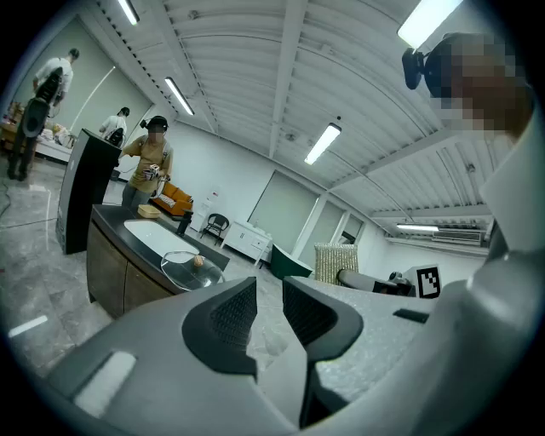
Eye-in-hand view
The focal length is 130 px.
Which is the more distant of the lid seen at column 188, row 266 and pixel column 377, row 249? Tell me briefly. That would be pixel column 377, row 249.
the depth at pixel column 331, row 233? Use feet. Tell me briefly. Looks like 12.6ft.
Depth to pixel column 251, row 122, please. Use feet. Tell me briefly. The camera is 8.6ft from pixel column 251, row 122.
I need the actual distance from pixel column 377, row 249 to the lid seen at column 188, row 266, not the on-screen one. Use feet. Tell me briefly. 18.1ft
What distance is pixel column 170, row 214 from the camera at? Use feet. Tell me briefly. I'd say 9.9ft.
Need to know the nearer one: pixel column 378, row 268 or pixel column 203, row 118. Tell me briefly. The nearer one is pixel column 203, row 118.
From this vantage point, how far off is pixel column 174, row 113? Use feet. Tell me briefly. 10.4ft.
